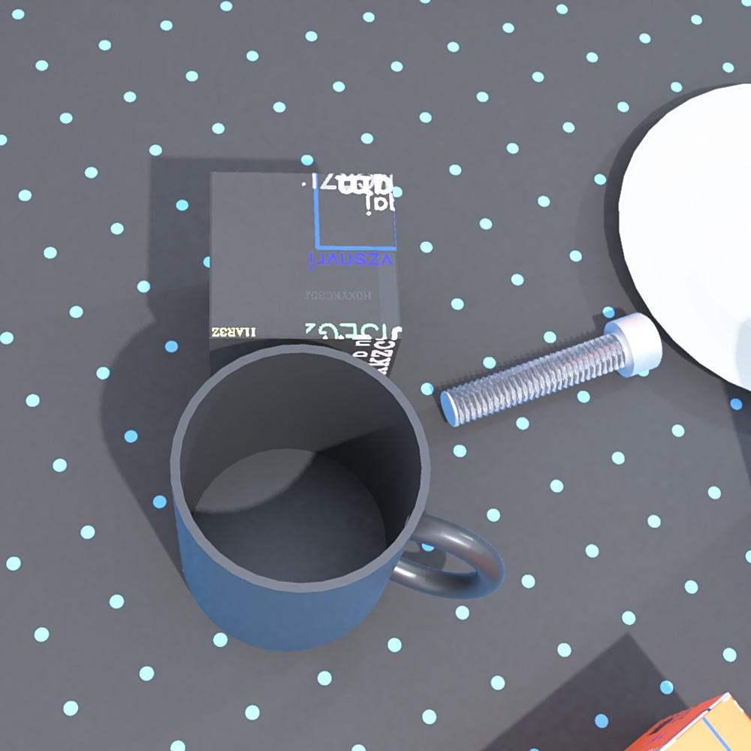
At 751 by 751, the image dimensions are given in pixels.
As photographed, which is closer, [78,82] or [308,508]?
[308,508]

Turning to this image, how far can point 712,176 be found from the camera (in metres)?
0.593

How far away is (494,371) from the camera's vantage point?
550mm

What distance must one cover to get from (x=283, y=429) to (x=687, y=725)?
0.604 feet

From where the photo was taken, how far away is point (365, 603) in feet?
1.506

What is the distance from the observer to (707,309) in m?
0.563

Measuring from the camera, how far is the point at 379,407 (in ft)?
1.464

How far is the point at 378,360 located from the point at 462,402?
66mm

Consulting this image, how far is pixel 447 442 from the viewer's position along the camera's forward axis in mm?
535

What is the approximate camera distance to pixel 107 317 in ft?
1.771

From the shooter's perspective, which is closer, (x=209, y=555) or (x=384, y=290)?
(x=209, y=555)

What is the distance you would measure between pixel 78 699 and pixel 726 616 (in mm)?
257

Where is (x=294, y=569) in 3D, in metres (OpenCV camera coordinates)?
(-0.032, 0.076, 0.504)

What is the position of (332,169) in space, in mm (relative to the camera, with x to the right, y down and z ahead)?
(-19, -93, 578)

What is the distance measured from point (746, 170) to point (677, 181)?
0.126 ft

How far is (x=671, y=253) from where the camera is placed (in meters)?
0.570

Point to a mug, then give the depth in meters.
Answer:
(308,499), 0.515 meters

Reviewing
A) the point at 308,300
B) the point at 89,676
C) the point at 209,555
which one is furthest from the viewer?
the point at 89,676
